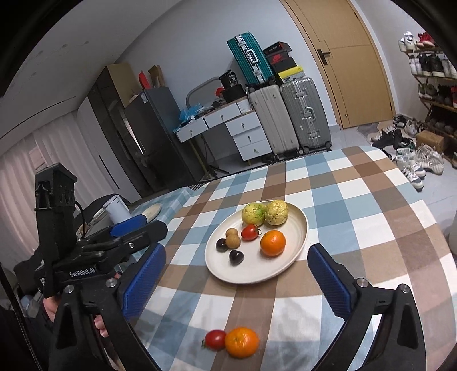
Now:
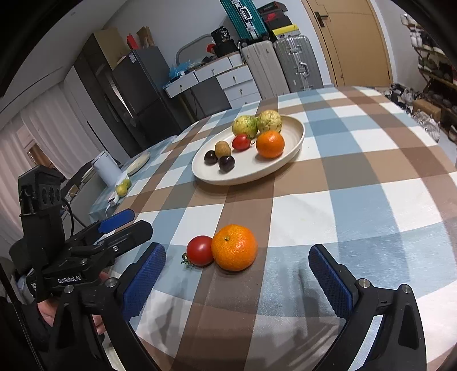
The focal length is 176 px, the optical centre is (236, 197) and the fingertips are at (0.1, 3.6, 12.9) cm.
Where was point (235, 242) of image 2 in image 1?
[242, 341]
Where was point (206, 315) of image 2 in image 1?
out of view
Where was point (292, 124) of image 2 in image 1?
[297, 214]
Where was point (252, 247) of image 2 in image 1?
[255, 344]
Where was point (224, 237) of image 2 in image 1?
[234, 338]
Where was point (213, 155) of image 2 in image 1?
[224, 244]
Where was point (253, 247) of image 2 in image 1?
[256, 344]
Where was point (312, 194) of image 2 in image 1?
[307, 298]
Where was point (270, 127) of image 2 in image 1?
[276, 220]
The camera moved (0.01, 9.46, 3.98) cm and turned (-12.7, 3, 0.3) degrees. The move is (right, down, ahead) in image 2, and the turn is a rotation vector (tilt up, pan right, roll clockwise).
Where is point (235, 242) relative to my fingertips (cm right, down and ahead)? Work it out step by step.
Same point in image 1: (242, 341)
Lens distortion: too large to triangulate
Depth ≈ 14.6 cm
Right of the camera = (x - centre x) × depth / focal length = (235 - 236) × 14.6 / 176 = -0.1 cm
Down from the camera = (y - centre y) × depth / focal length = (242 - 197) × 14.6 / 176 = 3.7 cm
Offset = (right, down, depth) - fingertips = (-0.1, 3.7, 14.6) - (0.1, 3.6, 12.9) = (-0.2, 0.1, 1.7) cm
Between the fingers? no
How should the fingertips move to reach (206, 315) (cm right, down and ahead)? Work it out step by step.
Same point in image 1: out of view, so can't triangulate
Depth ≈ 13.4 cm
Right of the camera ≈ -2.7 cm
Down from the camera ≈ 11.0 cm
Offset = (right, down, depth) - fingertips = (-2.7, 11.0, 13.4) - (0.1, 3.6, 12.9) = (-2.8, 7.4, 0.5) cm
Between the fingers? no
